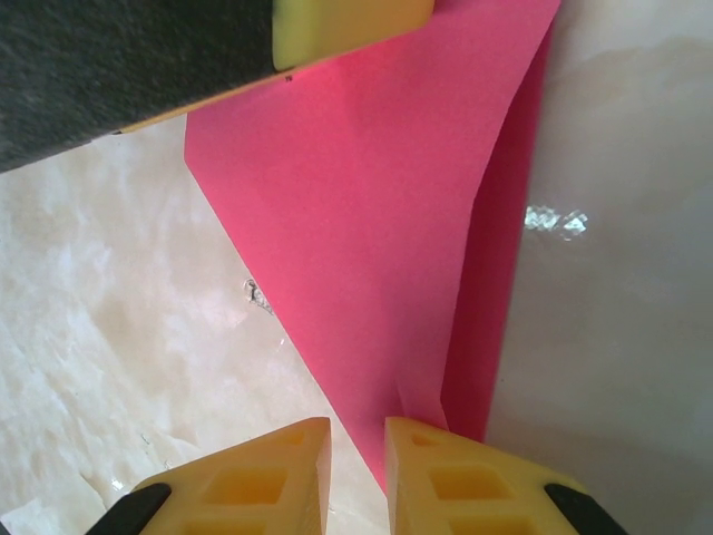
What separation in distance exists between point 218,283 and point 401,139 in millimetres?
70

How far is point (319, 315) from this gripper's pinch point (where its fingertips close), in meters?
0.032

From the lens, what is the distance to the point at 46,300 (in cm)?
19.5

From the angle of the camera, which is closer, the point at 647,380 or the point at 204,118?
the point at 647,380

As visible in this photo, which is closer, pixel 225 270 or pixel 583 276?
pixel 583 276

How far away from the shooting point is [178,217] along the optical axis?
0.137 metres

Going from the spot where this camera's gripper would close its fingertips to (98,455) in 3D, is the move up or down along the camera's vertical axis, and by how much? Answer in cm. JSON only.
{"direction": "down", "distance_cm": 4.2}

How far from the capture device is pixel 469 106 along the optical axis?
0.277ft

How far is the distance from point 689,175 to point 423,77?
0.050m

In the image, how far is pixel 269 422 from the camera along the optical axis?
0.125 meters

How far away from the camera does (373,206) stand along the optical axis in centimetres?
9.8

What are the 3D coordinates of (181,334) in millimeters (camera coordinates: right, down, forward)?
(-58, 21, 143)

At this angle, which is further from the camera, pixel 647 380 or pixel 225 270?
pixel 225 270

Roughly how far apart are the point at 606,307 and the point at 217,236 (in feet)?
0.330

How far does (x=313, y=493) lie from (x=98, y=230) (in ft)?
0.464

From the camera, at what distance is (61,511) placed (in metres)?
0.210

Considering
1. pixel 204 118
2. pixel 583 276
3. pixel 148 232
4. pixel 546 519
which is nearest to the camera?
pixel 546 519

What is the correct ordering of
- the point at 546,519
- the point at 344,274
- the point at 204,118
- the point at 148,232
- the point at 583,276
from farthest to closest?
the point at 148,232, the point at 204,118, the point at 344,274, the point at 583,276, the point at 546,519

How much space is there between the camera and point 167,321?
146 mm

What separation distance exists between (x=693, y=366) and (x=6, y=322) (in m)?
0.279

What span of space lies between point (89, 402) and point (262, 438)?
0.143 metres

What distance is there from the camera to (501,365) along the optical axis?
0.286ft

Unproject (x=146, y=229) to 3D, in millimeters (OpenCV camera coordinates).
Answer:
(-71, -15, 147)

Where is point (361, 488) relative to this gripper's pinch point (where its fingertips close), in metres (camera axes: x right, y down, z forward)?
(0.001, 0.019, 0.016)

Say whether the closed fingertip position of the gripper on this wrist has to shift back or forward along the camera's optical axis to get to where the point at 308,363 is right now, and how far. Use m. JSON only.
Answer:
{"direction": "forward", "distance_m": 0.021}

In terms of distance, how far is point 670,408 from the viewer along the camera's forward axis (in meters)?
0.072

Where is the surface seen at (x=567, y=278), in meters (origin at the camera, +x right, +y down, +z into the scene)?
(0.038, 0.001, 0.079)
